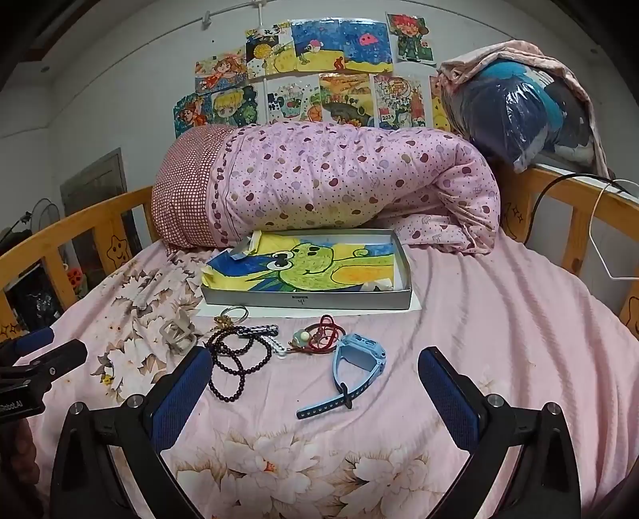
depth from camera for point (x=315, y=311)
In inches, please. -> Approx. 14.3 in.
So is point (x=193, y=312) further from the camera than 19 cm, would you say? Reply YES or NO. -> YES.
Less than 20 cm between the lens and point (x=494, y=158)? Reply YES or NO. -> NO.
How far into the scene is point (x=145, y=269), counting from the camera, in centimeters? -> Approx. 54.6 cm.
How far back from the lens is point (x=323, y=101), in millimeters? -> Approx. 980 mm.
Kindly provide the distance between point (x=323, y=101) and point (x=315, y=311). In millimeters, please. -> Approx. 1107 mm.
